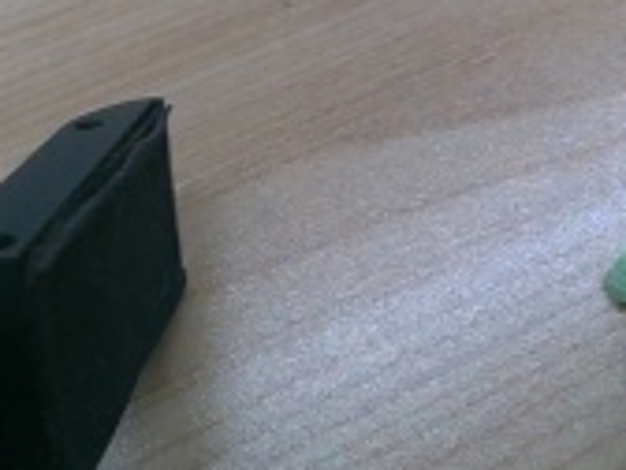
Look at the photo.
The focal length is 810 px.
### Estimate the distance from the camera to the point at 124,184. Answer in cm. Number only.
8.0

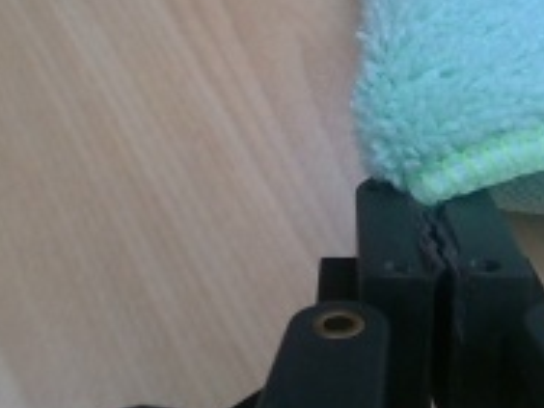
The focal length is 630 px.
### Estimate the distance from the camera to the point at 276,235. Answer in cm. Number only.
15.3

